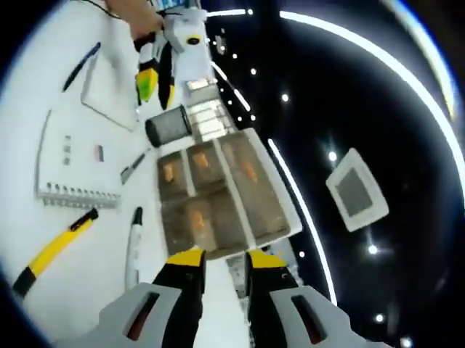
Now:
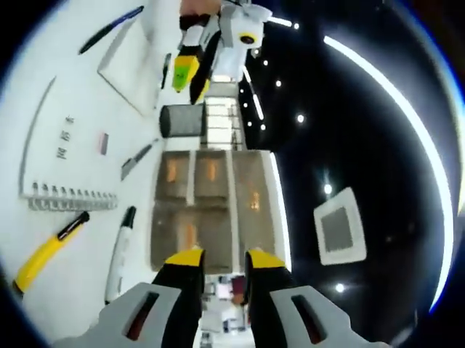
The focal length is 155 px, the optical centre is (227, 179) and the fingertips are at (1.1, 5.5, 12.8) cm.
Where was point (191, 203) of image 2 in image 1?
[192, 194]
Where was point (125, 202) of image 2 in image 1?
[130, 203]
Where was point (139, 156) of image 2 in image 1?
[136, 164]
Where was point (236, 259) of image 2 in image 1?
[249, 233]
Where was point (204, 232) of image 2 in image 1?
[212, 217]
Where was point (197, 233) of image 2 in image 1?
[205, 220]
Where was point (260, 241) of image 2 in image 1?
[269, 211]
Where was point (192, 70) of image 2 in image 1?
[153, 80]
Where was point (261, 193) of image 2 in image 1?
[256, 167]
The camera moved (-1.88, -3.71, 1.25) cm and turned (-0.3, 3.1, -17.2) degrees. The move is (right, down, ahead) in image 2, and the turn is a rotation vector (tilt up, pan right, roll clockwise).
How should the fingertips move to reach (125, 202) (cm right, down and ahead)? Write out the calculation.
In image 1: (130, 203)
Lens distortion: too large to triangulate
Depth ≈ 16.0 cm
Right of the camera ≈ -12.8 cm
Down from the camera ≈ 2.9 cm
Offset = (right, down, depth) - fingertips = (-12.8, 2.9, 16.0) - (1.1, 5.5, 12.8) = (-13.9, -2.6, 3.2) cm
Between the fingers? no
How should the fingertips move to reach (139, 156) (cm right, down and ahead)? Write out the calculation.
In image 1: (136, 164)
Lens distortion: too large to triangulate
Depth ≈ 19.6 cm
Right of the camera ≈ -12.7 cm
Down from the camera ≈ -3.3 cm
Offset = (right, down, depth) - fingertips = (-12.7, -3.3, 19.6) - (1.1, 5.5, 12.8) = (-13.8, -8.8, 6.8) cm
Between the fingers? no
